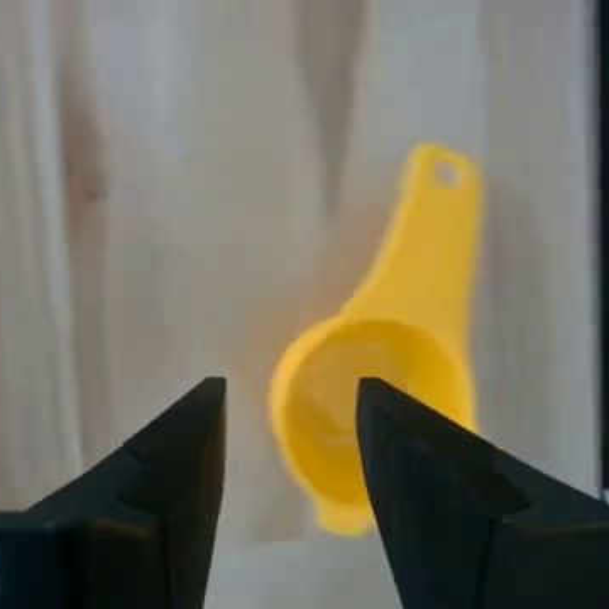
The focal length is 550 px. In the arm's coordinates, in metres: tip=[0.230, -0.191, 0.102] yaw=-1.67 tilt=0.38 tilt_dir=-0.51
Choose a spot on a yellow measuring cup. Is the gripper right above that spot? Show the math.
Yellow measuring cup: at (428, 257)
Going straight down, the gripper lands at: (231, 355)
Offset right in the image ~ 0.065 m
Offset up in the image ~ 0.036 m
Image right, in the arm's axes = (cos(yaw), sin(yaw)) = (cos(-1.67), sin(-1.67)) = (-0.099, -0.995)
Image up, in the arm's axes = (-sin(yaw), cos(yaw)) = (0.995, -0.099)
Move = offset right * image right + offset up * image up = 0.065 * (-0.099, -0.995) + 0.036 * (0.995, -0.099) = (0.029, -0.068) m
Goal = tip + move = (0.230, -0.191) + (0.029, -0.068) = (0.259, -0.259) m
Length of the move = sqrt(0.029**2 + (-0.068)**2) = 0.074 m
Lined up (within 0.02 m)? 0.074 >= 0.02, so no
